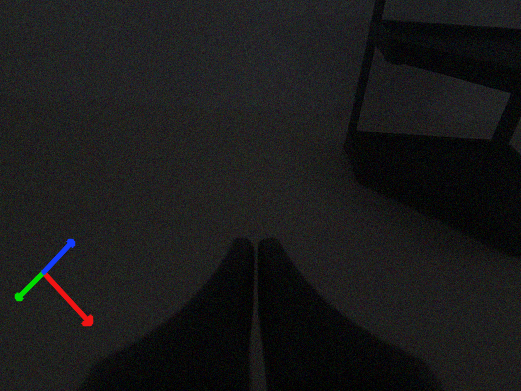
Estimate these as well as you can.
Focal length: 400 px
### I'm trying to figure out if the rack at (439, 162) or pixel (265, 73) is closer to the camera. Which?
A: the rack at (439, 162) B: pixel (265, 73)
A: the rack at (439, 162)

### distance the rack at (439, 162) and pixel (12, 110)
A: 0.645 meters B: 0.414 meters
A: 0.645 meters

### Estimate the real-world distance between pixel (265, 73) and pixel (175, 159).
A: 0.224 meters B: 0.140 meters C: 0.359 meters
A: 0.224 meters

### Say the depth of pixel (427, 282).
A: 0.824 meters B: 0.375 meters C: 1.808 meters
B: 0.375 meters

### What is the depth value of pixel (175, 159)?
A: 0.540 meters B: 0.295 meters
A: 0.540 meters

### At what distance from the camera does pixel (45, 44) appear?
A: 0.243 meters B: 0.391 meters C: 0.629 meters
C: 0.629 meters

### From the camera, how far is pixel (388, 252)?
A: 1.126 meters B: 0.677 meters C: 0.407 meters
C: 0.407 meters

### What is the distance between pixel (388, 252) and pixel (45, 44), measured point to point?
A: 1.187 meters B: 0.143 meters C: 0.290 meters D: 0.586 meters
D: 0.586 meters

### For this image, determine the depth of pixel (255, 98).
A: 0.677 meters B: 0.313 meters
A: 0.677 meters

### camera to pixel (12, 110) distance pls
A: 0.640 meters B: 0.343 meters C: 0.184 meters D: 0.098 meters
A: 0.640 meters

